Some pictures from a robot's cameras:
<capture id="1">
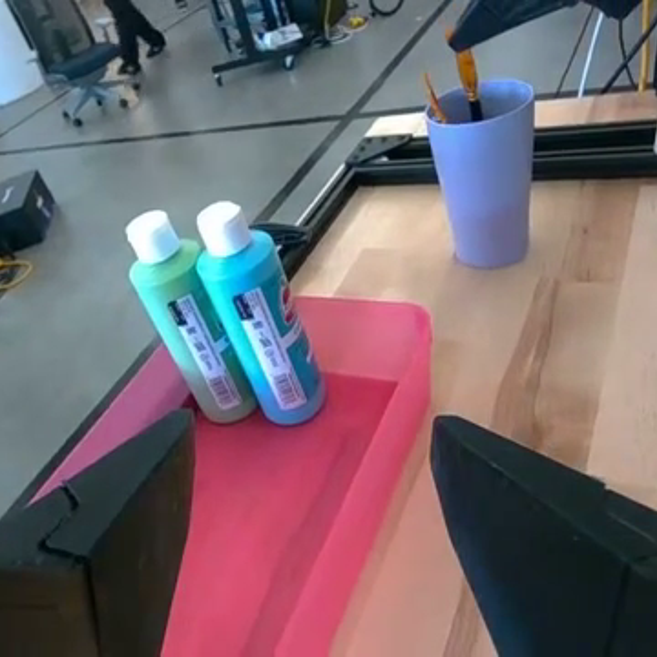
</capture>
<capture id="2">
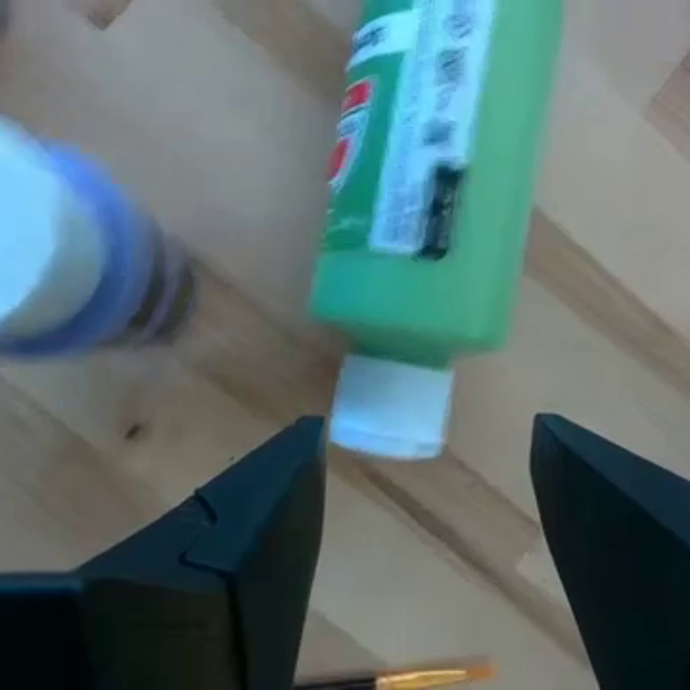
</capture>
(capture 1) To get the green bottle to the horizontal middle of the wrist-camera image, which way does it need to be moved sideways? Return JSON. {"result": "right"}
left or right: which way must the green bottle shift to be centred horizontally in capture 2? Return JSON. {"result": "left"}
